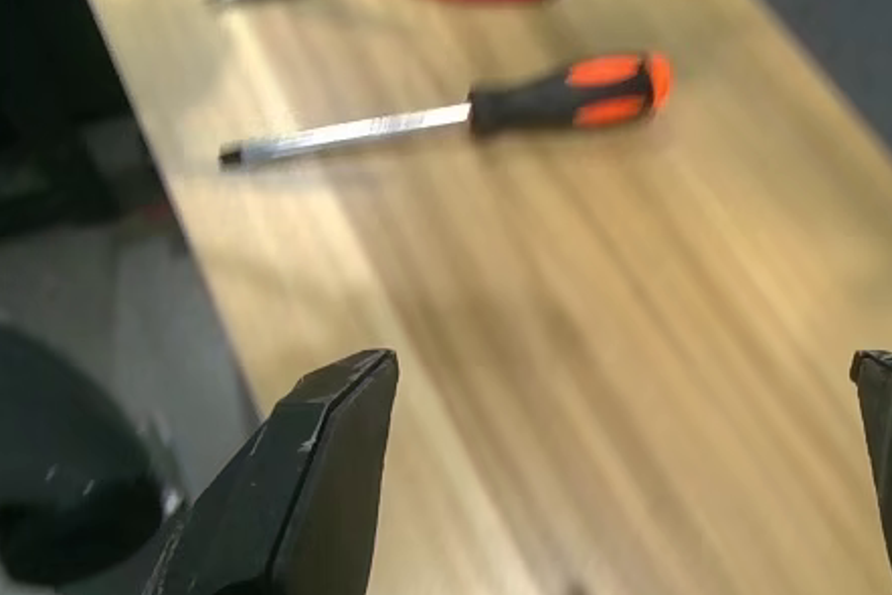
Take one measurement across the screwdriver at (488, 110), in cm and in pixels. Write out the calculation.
True size ≈ 17.9 cm
Edges: (220, 155), (669, 80)
Size in the image = sqrt((669 - 220)^2 + (155 - 80)^2) = 455 px
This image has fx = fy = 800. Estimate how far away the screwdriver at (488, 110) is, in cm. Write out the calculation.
Distance from the camera = focal length * true size / size in the image = 800 * 17.9 / 455 = 31.5 cm
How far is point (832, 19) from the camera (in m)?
0.358
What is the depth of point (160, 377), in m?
0.840
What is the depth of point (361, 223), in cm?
28.7
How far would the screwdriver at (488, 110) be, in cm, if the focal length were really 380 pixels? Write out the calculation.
Distance from the camera = focal length * true size / size in the image = 380 * 17.9 / 455 = 14.9 cm
